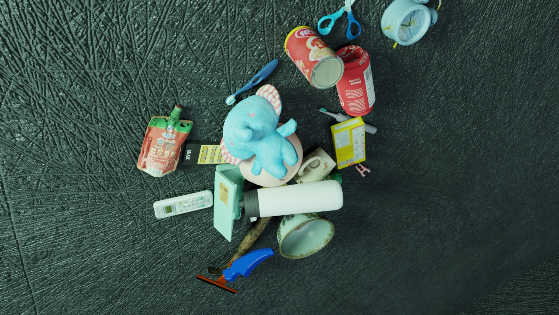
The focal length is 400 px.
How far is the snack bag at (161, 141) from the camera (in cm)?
78.4
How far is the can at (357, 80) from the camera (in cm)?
83.1
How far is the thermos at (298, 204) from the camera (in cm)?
91.8
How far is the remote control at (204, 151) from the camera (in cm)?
86.3
